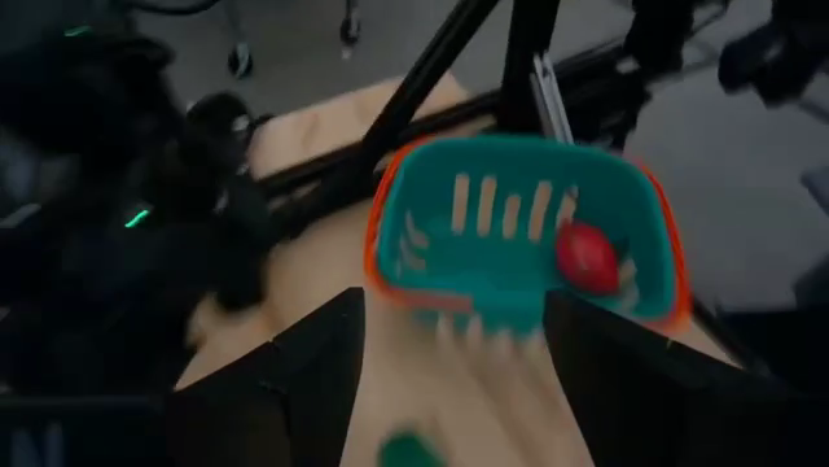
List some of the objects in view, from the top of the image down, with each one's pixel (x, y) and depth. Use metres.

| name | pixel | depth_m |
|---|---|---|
| teal plastic basket | [456, 225] | 0.417 |
| red ball | [586, 258] | 0.358 |

